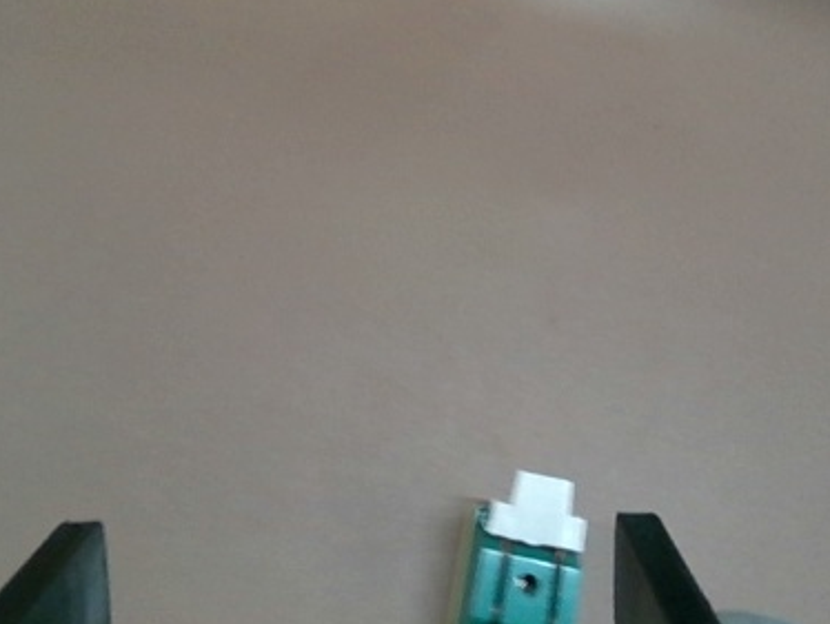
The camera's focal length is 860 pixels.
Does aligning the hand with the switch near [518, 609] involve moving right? yep
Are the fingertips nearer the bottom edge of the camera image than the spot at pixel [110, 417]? yep
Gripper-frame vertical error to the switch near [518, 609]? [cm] down 10.5 centimetres
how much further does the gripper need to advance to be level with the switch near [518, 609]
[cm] 15.8 centimetres
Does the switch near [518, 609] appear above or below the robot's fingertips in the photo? below
